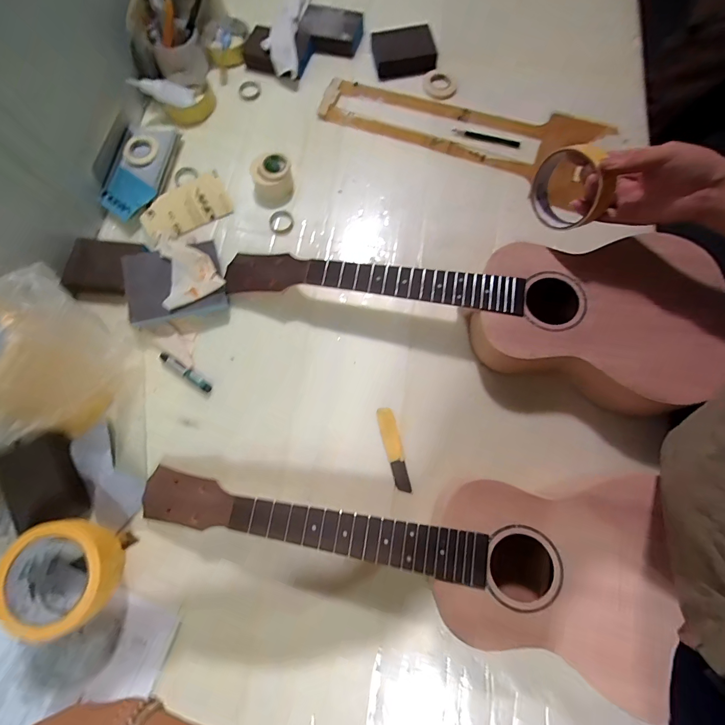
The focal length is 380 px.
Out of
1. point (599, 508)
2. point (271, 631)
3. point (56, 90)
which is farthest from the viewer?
point (56, 90)

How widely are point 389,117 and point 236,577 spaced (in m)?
0.666

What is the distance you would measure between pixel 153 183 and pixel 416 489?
1.824 feet

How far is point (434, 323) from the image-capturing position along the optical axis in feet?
1.646

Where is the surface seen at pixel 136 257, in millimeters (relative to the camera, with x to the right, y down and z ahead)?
(-297, -138, 499)

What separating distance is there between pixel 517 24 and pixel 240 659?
41.45 inches

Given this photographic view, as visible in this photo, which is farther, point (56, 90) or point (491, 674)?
point (56, 90)

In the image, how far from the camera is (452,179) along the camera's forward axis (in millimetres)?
556

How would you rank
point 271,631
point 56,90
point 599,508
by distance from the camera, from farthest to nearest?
point 56,90
point 271,631
point 599,508

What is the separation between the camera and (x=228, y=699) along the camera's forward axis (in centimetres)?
39.1

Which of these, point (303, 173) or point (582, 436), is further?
point (303, 173)

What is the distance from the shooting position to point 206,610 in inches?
16.66

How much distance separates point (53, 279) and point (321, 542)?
1.293ft

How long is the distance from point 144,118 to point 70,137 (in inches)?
5.01

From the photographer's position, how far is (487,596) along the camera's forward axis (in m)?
0.361

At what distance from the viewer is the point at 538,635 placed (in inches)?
13.71

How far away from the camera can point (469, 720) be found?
385mm

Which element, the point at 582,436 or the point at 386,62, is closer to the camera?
the point at 582,436

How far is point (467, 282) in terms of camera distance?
1.468 feet

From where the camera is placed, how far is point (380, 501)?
441 millimetres

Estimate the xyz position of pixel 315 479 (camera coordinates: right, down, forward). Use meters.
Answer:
(-0.055, 0.139, 0.450)

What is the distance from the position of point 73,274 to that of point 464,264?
53.5 cm

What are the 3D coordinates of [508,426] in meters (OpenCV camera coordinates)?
(0.180, 0.078, 0.467)
